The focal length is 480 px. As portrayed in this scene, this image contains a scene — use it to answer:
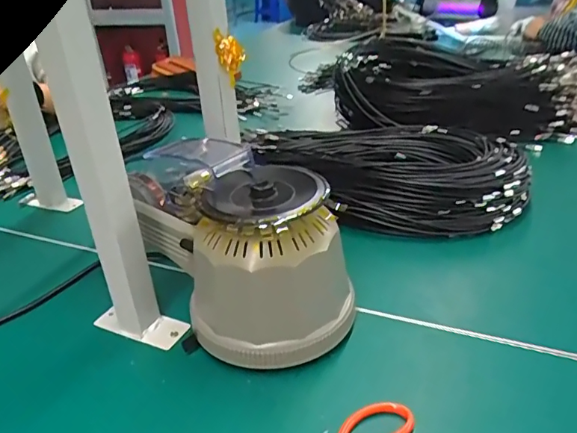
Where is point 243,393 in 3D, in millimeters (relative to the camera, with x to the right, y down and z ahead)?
(-39, 152, 415)

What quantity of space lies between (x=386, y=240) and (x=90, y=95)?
384mm

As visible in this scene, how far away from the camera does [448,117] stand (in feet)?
3.076

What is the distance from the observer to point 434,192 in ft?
2.020

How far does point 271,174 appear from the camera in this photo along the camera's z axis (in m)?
0.468

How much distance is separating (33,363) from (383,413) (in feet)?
1.076

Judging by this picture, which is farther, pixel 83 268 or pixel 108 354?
pixel 83 268

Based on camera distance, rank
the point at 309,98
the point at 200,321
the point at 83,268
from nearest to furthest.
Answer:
1. the point at 200,321
2. the point at 83,268
3. the point at 309,98

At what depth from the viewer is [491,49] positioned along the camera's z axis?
1.637 m

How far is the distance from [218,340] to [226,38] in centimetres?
31.8

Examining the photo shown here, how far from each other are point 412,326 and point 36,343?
0.373 metres

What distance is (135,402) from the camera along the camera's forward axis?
1.379 ft

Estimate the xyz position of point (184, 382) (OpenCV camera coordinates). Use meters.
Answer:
(-0.093, 0.148, 0.431)

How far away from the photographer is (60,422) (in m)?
0.406

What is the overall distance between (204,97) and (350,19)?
5.738ft

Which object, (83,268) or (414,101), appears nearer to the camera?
(83,268)

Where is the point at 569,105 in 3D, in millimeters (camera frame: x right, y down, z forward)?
(514, -203, 886)

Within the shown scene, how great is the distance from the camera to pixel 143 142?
955mm

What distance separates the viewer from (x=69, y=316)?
1.681 feet

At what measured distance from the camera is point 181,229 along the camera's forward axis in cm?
47.6

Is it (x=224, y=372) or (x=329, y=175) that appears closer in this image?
(x=224, y=372)

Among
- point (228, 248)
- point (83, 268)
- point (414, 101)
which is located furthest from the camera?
point (414, 101)

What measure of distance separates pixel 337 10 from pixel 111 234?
77.78 inches
